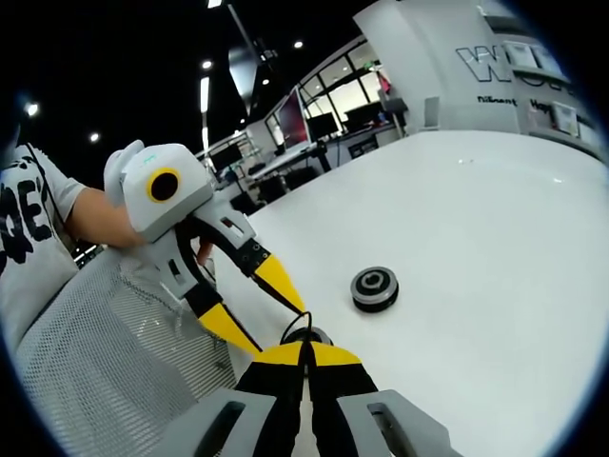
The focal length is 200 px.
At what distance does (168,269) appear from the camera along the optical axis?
130 mm

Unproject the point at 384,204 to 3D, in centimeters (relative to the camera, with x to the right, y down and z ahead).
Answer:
(13.4, -6.4, 32.4)

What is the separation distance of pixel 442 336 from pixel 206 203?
0.22 m

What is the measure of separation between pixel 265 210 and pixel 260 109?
4.92 m

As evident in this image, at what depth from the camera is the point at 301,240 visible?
33.4 cm

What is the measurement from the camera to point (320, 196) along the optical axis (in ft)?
1.64

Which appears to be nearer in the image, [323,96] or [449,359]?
[449,359]

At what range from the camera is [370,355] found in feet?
0.42

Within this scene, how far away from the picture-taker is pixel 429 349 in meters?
0.11

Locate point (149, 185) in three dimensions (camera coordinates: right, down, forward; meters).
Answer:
(-0.112, -0.040, 0.107)

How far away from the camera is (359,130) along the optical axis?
1946mm

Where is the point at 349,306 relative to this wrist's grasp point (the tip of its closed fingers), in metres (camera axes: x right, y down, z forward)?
(0.036, -0.001, 0.053)

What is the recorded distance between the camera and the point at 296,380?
0.211 ft

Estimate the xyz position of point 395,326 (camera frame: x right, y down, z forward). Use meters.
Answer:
(0.071, 0.068, 0.140)

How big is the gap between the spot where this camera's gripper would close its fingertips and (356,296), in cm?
5.6

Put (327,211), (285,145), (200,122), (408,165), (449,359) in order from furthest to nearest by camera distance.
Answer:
(200,122), (285,145), (408,165), (327,211), (449,359)

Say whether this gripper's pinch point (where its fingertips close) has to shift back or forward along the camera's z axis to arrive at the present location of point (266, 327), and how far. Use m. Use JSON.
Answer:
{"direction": "forward", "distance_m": 0.069}

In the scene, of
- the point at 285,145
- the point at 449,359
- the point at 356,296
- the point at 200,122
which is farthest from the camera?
the point at 200,122

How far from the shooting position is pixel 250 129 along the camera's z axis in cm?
448.9

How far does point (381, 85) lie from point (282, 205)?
2343mm

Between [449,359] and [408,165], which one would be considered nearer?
[449,359]

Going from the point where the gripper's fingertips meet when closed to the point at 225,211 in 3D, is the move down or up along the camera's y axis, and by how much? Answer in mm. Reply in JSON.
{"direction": "up", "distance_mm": 87}

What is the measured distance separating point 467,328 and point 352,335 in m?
0.10

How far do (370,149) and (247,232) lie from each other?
226.9cm

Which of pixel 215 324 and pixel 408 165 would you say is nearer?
pixel 215 324

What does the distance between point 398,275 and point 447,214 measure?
132mm

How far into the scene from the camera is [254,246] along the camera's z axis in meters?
0.15
